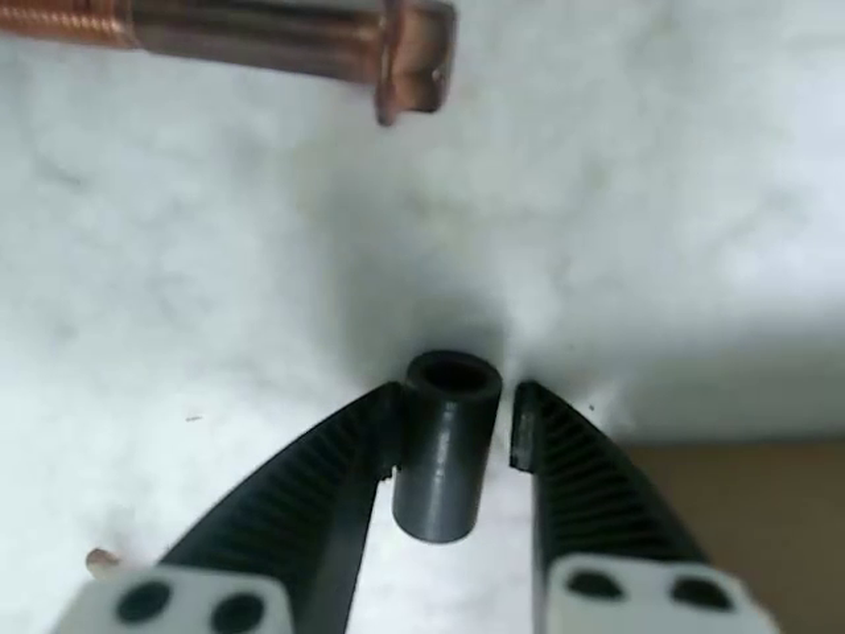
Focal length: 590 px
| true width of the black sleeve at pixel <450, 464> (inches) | 0.7 |
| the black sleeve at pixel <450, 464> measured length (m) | 0.041 |
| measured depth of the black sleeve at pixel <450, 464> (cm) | 11.5 |
